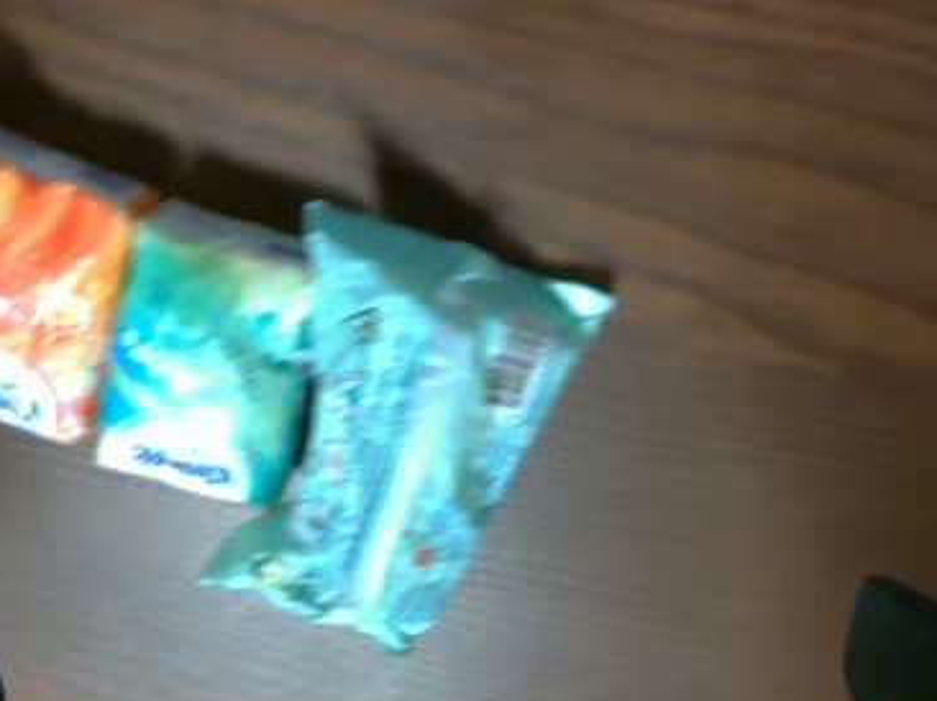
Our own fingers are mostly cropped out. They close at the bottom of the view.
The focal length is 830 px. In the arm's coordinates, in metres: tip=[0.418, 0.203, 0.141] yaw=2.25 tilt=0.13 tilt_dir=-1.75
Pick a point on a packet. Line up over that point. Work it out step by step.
Packet: pixel (451, 336)
Going straight down, the gripper lands at: (440, 365)
Gap right in the image ≈ 0.003 m
Gap up in the image ≈ 0.007 m
Image right, in the arm's axes = (cos(yaw), sin(yaw)) = (cos(2.25), sin(2.25)) = (-0.628, 0.778)
Image up, in the arm's axes = (-sin(yaw), cos(yaw)) = (-0.778, -0.628)
Move = gap right · image right + gap up · image up = 0.003 · (-0.628, 0.778) + 0.007 · (-0.778, -0.628) = (-0.007, -0.002) m
New position = tip + move = (0.418, 0.203) + (-0.007, -0.002) = (0.411, 0.201) m
Distance to move = √((-0.007)² + (-0.002)²) = 0.007 m
Lined up before the move (within 0.02 m)? 0.007 < 0.02, so yes
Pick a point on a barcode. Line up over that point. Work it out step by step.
Barcode: pixel (515, 364)
Going straight down, the gripper lands at: (440, 365)
Gap right in the image ≈ 0.019 m
Gap up in the image ≈ -0.002 m
Image right, in the arm's axes = (cos(yaw), sin(yaw)) = (cos(2.25), sin(2.25)) = (-0.628, 0.778)
Image up, in the arm's axes = (-sin(yaw), cos(yaw)) = (-0.778, -0.628)
Move = gap right · image right + gap up · image up = 0.019 · (-0.628, 0.778) + (-0.002) · (-0.778, -0.628) = (-0.010, 0.016) m
New position = tip + move = (0.418, 0.203) + (-0.010, 0.016) = (0.408, 0.219) m
Distance to move = √((-0.010)² + 0.016²) = 0.019 m
Lined up before the move (within 0.02 m)? 0.019 < 0.02, so yes
